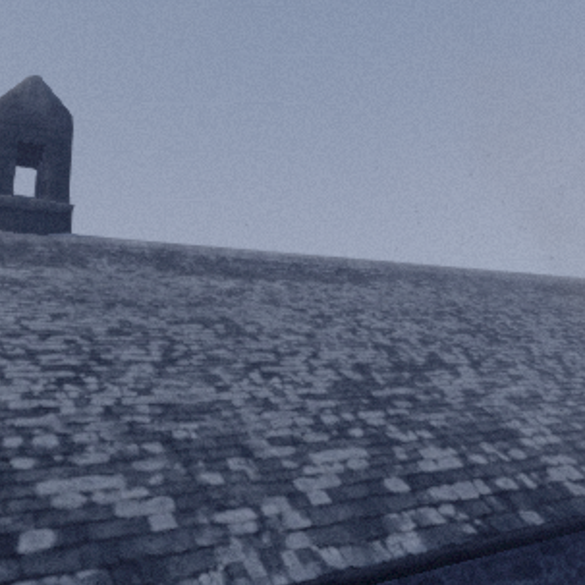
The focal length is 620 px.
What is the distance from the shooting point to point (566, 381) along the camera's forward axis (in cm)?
1346

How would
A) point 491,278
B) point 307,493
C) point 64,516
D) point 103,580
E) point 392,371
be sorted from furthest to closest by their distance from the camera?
point 491,278, point 392,371, point 307,493, point 64,516, point 103,580

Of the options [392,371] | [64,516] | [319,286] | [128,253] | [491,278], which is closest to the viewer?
[64,516]

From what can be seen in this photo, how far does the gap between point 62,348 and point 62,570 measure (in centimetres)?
411

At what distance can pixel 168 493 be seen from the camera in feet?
25.1

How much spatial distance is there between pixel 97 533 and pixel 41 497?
76 cm

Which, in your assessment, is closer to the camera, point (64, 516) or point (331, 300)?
point (64, 516)

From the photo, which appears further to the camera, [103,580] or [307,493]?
[307,493]

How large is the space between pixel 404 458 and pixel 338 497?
152 cm

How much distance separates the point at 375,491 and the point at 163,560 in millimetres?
2991

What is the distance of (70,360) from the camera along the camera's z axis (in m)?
9.65

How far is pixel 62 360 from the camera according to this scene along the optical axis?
9593 millimetres

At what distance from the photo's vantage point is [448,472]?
9417 millimetres

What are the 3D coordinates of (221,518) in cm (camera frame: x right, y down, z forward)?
(-77, 246, 751)

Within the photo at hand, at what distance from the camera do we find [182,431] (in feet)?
28.8

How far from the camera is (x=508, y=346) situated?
1447 centimetres

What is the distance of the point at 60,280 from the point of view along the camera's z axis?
12047 millimetres

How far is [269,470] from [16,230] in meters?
7.80

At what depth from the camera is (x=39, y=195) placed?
45.2 ft

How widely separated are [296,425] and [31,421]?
3564 mm

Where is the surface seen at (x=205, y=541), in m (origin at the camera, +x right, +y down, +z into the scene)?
(-0.89, 2.57, 7.15)

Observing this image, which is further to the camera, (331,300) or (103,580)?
(331,300)

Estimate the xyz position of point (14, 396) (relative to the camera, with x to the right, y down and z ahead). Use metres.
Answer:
(-3.56, 1.27, 8.52)
